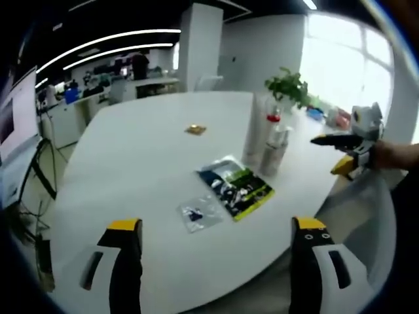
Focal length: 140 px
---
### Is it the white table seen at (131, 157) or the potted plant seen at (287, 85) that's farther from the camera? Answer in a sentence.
As for the white table seen at (131, 157) and the potted plant seen at (287, 85), the farther away is the potted plant.

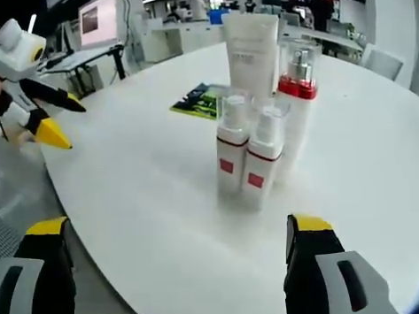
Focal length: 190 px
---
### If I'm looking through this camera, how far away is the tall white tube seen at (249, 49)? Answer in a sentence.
The tall white tube seen at (249, 49) has a depth from the camera of 16.0 cm.

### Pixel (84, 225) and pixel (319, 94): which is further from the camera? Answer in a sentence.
Depth comparison of pixel (84, 225) and pixel (319, 94): the farther is pixel (319, 94).

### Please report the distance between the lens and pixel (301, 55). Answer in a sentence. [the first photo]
Along the camera's viewing axis, pixel (301, 55) is 159.4 cm out.

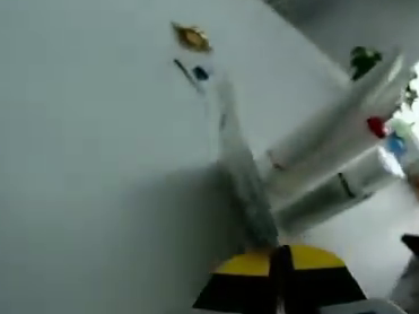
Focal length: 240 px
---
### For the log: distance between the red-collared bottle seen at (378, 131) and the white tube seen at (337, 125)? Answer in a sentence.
The segment joining the red-collared bottle seen at (378, 131) and the white tube seen at (337, 125) has a length of 6.1 cm.

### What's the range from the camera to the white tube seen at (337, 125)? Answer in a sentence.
Measured from the camera, the white tube seen at (337, 125) is 17.9 cm away.

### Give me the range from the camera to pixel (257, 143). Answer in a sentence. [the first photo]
Pixel (257, 143) lies at roughly 33.1 cm from the camera.

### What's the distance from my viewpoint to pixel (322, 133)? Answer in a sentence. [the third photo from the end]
The distance between the camera and pixel (322, 133) comes out to 67.9 cm.

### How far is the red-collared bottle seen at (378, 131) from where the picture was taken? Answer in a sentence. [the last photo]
Measured from the camera, the red-collared bottle seen at (378, 131) is 19.3 cm away.

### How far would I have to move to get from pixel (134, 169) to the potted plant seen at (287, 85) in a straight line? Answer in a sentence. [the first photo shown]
A string stretched from pixel (134, 169) to the potted plant seen at (287, 85) would measure 104.4 cm.

